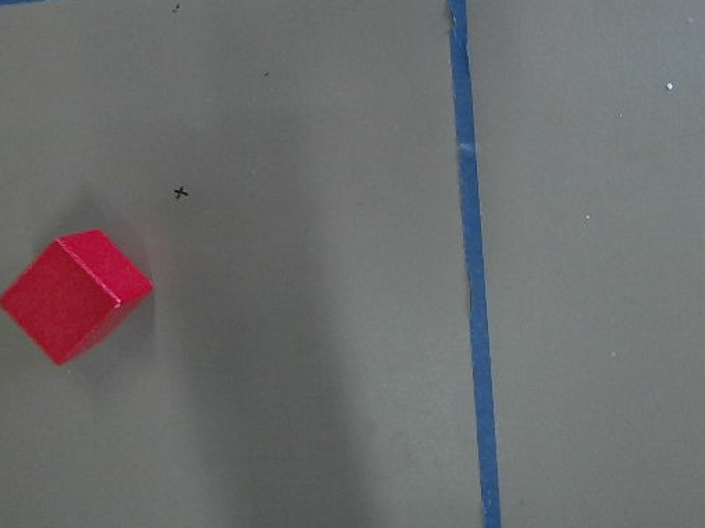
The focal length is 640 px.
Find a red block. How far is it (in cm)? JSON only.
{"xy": [78, 291], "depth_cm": 33.0}
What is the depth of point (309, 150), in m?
0.37
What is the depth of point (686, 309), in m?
0.35
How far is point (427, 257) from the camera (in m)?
0.36
